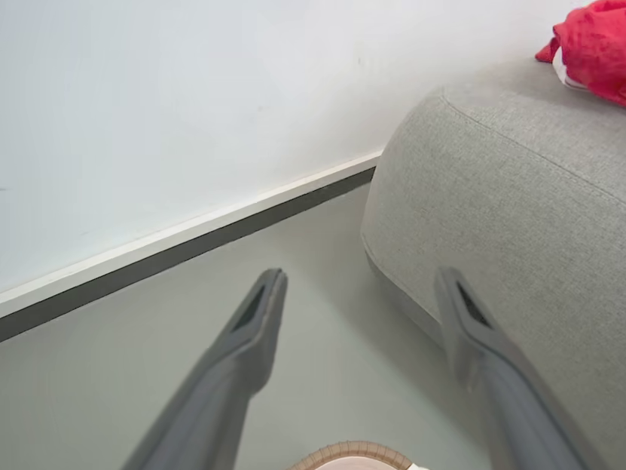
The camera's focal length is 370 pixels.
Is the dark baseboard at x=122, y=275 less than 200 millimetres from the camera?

no

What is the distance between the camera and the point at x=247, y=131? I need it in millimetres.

Roughly 543 millimetres from the viewpoint.

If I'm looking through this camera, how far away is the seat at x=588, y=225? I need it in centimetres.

About 27.4 centimetres.

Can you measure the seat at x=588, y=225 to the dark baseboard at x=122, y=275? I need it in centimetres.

roughly 56.9 centimetres

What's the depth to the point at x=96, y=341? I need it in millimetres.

It's 495 millimetres away.

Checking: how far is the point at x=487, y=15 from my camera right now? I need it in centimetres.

About 71.3 centimetres from the camera.

